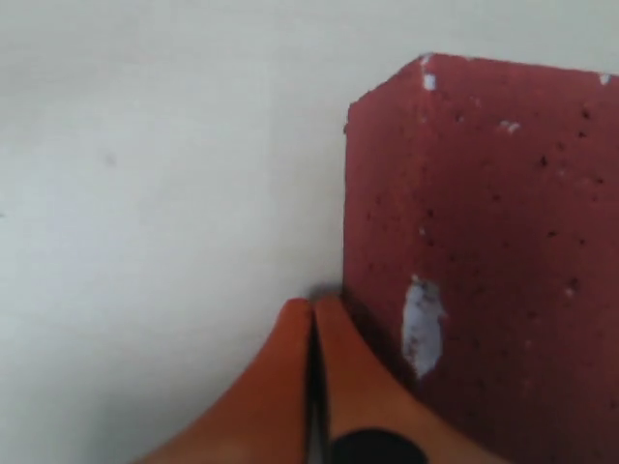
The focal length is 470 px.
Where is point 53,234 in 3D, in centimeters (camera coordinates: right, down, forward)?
(-6.3, 0.6, 11.9)

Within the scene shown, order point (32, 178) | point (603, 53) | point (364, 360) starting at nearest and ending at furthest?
point (364, 360)
point (32, 178)
point (603, 53)

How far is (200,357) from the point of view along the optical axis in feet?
0.416

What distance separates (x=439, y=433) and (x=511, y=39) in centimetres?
13.4

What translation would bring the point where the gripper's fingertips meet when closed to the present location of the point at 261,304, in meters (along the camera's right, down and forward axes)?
(-0.015, -0.006, 0.012)

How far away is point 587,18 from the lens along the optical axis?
0.537 feet

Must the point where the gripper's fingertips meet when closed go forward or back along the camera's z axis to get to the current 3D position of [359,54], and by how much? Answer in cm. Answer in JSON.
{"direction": "forward", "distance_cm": 2.2}

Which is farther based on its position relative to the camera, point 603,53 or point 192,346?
point 603,53

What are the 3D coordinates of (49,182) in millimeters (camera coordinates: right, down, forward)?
(-64, -7, 119)

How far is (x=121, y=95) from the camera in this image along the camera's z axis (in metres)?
0.125

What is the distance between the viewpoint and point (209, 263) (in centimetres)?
12.8

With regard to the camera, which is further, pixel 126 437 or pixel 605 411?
pixel 126 437

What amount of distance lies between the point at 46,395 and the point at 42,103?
7.2 centimetres

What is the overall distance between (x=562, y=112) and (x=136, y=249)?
0.104m

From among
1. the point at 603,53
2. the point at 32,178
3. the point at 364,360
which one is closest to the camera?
the point at 364,360

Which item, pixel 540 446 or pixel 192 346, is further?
pixel 192 346

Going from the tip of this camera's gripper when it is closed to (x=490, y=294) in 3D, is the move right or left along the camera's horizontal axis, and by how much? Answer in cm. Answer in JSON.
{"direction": "right", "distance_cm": 3.4}

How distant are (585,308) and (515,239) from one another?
21 millimetres

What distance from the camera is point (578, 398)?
97 millimetres

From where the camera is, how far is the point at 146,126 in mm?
126

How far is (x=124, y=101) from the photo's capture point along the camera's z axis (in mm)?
125

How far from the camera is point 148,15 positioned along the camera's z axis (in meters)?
0.127

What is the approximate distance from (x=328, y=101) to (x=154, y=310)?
0.247 feet

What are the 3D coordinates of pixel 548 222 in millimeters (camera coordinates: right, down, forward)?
(48, 2, 96)

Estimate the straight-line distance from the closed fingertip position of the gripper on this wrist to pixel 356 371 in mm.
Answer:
38

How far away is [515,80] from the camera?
3.73 inches

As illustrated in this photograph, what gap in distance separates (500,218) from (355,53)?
7.2 cm
